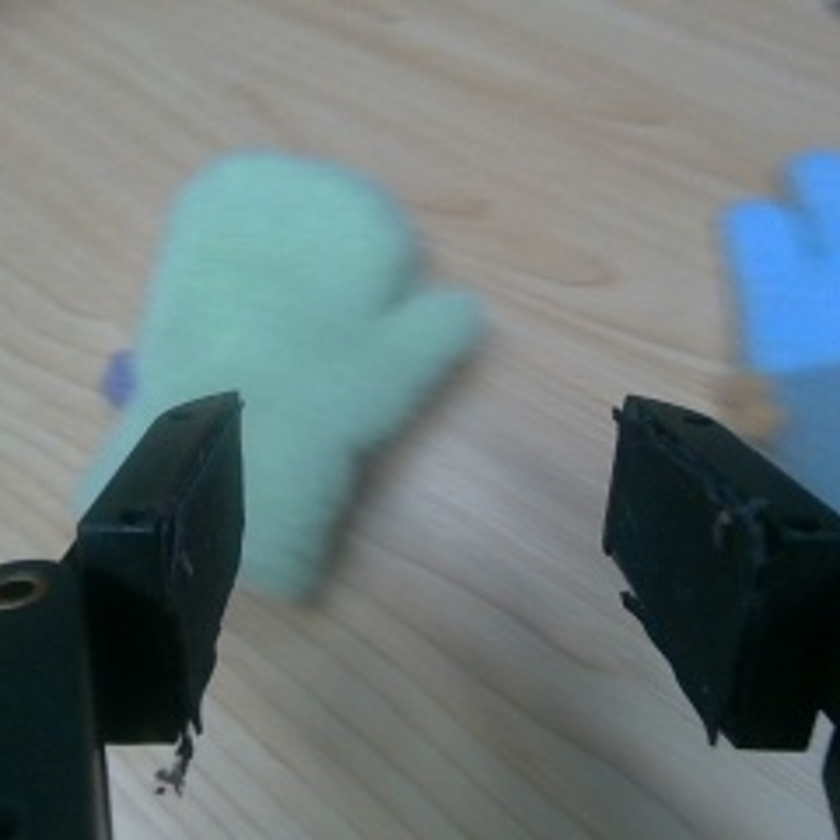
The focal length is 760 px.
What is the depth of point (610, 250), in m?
0.213
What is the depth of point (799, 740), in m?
0.075
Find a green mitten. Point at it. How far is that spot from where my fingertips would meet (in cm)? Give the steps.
Where the fingertips would meet: pixel (412, 463), depth ≈ 11.2 cm
Green mitten: pixel (299, 320), depth ≈ 18.1 cm
Ahead = object depth - fingertip depth = 18.1 - 11.2 = 6.9 cm
Right of the fingertips ≈ -2.1 cm
Down from the fingertips ≈ -3.0 cm
Straight-line distance = sqrt(ahead^2 + right^2 + down^2) = sqrt(6.9^2 + (-2.1)^2 + (-3.0)^2) = 7.8 cm
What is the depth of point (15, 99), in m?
0.258
